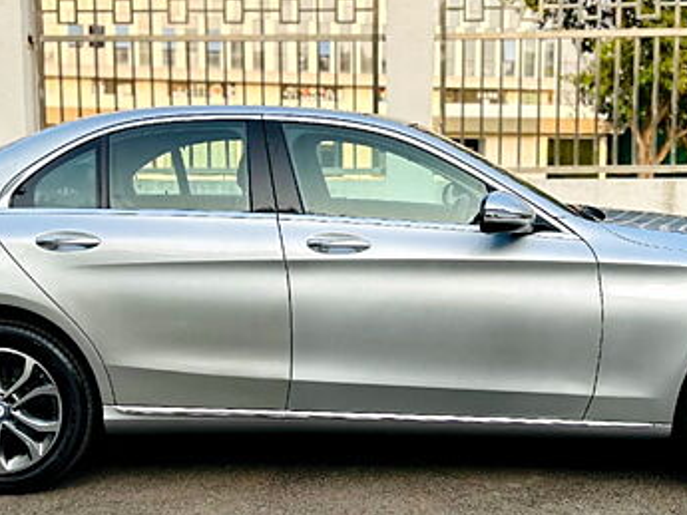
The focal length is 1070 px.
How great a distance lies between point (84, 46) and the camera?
838 centimetres

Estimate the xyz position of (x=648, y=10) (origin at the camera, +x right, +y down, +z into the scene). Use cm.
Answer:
(240, -195, 839)

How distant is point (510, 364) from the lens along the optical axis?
4.21 metres

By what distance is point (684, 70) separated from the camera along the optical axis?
8527 millimetres

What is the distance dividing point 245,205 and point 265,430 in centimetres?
92

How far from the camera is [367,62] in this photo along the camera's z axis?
8205mm

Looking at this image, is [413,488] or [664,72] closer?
[413,488]

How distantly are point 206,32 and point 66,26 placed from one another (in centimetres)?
122

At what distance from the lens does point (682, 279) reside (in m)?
4.16

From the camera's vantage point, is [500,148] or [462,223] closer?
[462,223]

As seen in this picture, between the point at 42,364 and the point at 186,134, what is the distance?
110 cm

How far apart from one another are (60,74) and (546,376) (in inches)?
218

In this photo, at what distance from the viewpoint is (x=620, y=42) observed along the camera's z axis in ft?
26.1

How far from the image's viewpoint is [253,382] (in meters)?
4.28

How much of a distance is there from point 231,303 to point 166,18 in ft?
15.1

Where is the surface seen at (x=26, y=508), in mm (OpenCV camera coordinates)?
(-1243, 985, 4242)

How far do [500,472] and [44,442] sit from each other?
75.1 inches

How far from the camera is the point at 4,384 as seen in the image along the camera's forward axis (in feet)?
14.1

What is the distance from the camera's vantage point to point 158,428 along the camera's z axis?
4.34 meters

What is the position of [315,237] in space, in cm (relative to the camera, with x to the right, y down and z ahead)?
(-11, -8, 423)
